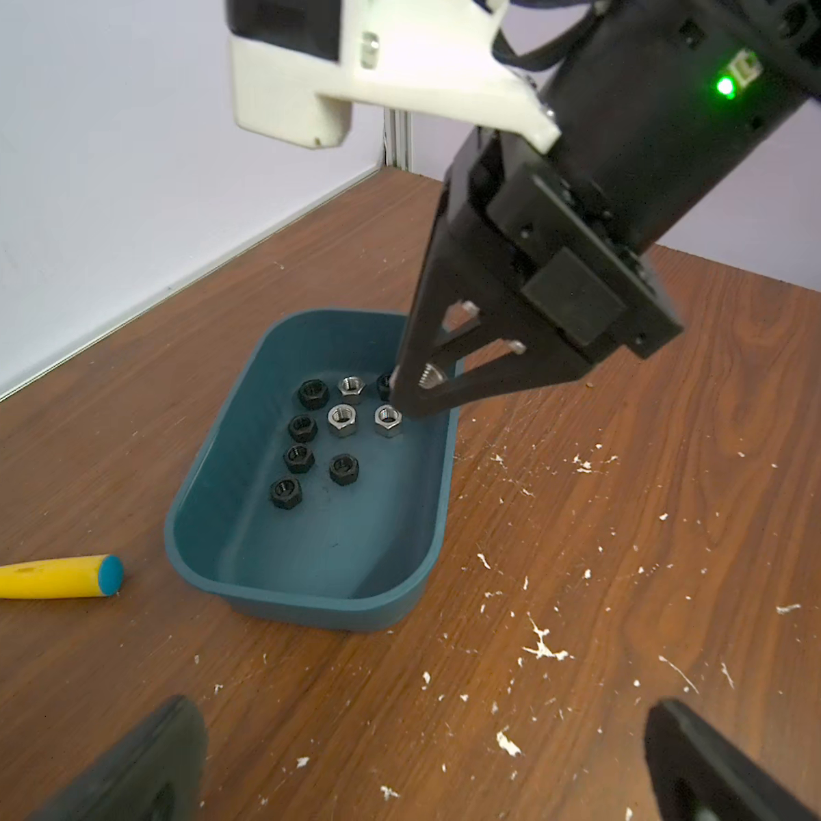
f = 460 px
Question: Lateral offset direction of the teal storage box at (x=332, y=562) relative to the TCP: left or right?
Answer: Easy: left.

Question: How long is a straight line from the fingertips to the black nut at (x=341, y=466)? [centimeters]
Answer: About 28.3 centimeters straight-line.

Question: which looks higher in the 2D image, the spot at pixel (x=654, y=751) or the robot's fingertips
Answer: In the 2D image, the robot's fingertips appear higher than the spot at pixel (x=654, y=751).

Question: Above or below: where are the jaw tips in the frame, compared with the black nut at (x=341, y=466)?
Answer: The jaw tips appear below the black nut at (x=341, y=466) in the frame.

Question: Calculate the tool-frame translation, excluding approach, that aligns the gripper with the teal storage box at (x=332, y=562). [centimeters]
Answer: It's 6.0 centimeters left and 12.5 centimeters down.

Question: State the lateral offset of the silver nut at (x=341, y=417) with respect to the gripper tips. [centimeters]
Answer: 6.6 centimeters left, more or less.

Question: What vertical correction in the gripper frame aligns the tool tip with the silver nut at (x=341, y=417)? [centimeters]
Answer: Move 7.3 centimeters down.

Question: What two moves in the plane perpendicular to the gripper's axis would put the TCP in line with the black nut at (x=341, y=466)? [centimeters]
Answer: You'd move 6.1 centimeters left and 9.2 centimeters down.

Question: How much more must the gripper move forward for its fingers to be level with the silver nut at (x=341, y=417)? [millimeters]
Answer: Looks like 306 millimeters.

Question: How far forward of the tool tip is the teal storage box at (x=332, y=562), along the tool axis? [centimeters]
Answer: The teal storage box at (x=332, y=562): 19.1 centimeters.

